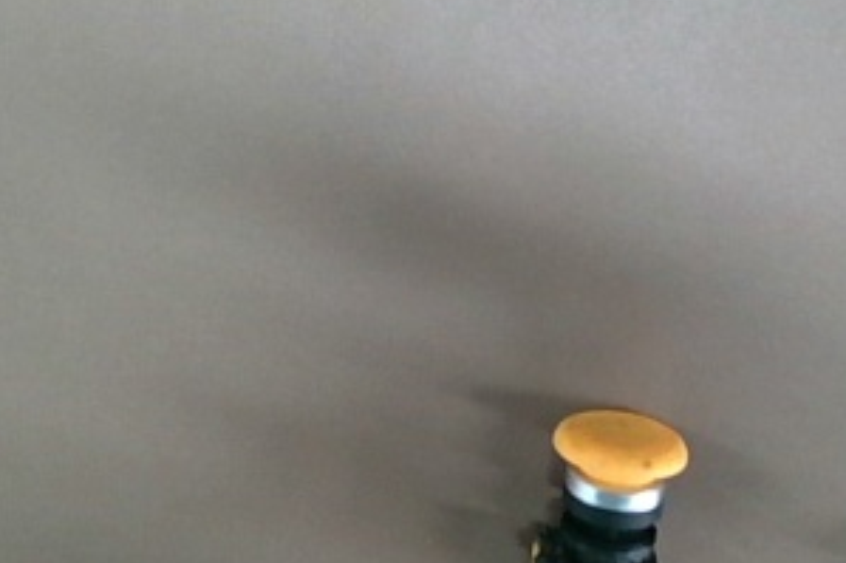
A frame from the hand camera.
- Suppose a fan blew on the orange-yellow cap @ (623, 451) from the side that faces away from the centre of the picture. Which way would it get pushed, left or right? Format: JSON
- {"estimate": "left"}
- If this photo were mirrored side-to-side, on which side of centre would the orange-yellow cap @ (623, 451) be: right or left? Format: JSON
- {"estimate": "left"}
